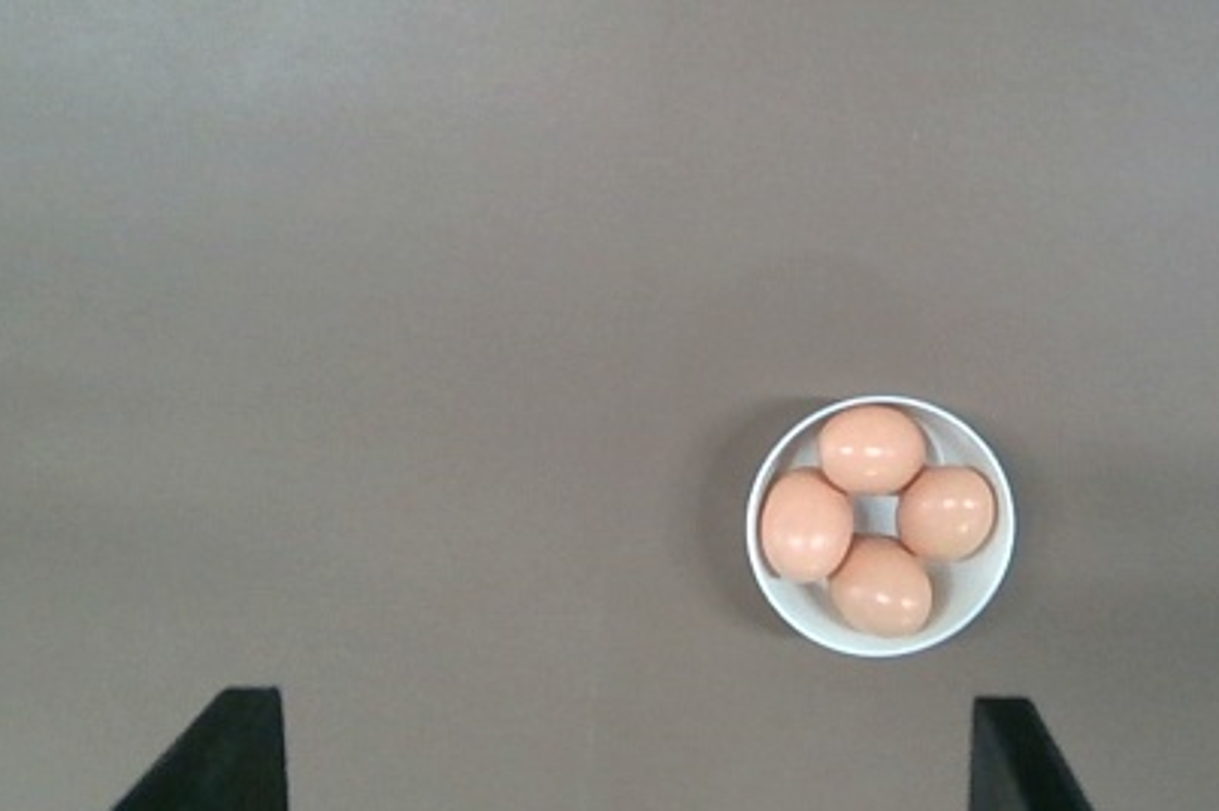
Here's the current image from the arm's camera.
Question: Which side of the frame should the arm head for if it wants to avoid the white bowl at (960, 585): right or left?
Answer: Left

Question: Say the white bowl at (960, 585) is blown rightward. Does it drift toward the middle or the edge of the image?
Answer: The edge

Question: For a grab at the centre of this view, which way should the robot correct to get the brown egg at (878, 591), left or right?
Answer: Right

